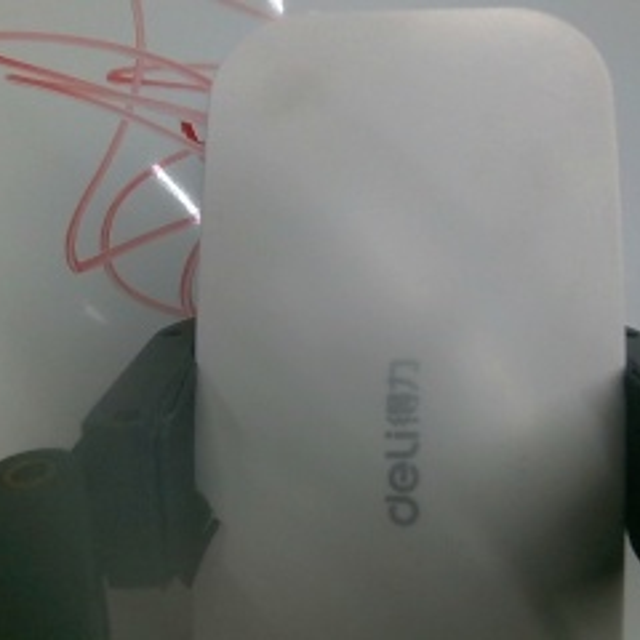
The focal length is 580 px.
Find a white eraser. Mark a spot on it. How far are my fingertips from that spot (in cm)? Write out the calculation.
Where the fingertips would meet: pixel (386, 353), depth: about 11.2 cm
White eraser: pixel (409, 286), depth: about 7.7 cm
Forward = object depth - fingertip depth = 7.7 - 11.2 = -3.5 cm
Right of the fingertips: about 0.0 cm
Down from the fingertips: about -1.1 cm
Straight-line distance = sqrt(forward^2 + right^2 + down^2) = sqrt((-3.5)^2 + 0.0^2 + (-1.1)^2) = 3.7 cm
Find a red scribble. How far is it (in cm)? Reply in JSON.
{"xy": [150, 73], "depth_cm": 11.6}
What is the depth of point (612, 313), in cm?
7.8
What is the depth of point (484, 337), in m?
0.077
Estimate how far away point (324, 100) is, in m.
0.080
